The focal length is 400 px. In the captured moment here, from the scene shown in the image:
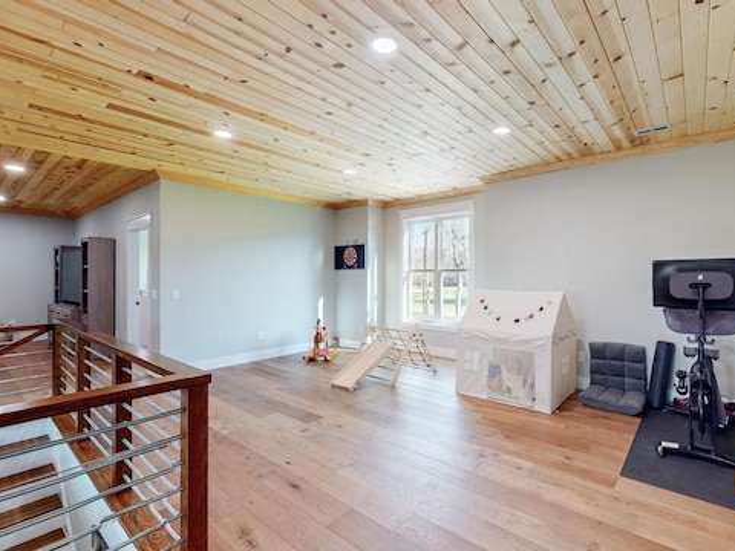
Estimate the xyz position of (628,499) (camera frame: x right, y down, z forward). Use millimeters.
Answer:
(1496, 1282, 2123)

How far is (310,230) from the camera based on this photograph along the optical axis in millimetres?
6837

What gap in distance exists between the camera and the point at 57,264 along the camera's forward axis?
26.5ft

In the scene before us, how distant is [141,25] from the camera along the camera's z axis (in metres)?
2.16

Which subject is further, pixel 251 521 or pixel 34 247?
pixel 34 247

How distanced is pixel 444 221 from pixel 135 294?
4730 millimetres

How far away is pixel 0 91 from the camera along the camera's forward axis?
302 centimetres

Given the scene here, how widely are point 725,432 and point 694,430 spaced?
0.79ft

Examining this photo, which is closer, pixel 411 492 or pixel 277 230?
pixel 411 492

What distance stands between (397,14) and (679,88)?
6.82ft

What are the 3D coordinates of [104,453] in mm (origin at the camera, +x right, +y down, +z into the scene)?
(-1506, 1041, 2544)

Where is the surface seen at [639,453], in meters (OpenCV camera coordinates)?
(1.95, 1.27, 2.64)

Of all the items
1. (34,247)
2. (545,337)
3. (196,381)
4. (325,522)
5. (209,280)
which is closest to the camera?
(196,381)

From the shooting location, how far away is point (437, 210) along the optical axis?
6.18 meters

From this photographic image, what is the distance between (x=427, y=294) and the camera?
6.40m

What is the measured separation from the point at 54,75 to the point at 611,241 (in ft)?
15.6

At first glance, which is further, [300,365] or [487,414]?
[300,365]

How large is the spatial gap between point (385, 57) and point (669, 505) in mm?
3025

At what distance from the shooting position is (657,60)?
2.21 meters

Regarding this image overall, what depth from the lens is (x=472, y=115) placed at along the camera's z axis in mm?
3083

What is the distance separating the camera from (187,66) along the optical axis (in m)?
2.56

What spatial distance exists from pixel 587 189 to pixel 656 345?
176cm

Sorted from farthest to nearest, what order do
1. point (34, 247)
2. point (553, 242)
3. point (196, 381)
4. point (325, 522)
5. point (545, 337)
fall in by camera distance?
point (34, 247)
point (553, 242)
point (545, 337)
point (325, 522)
point (196, 381)
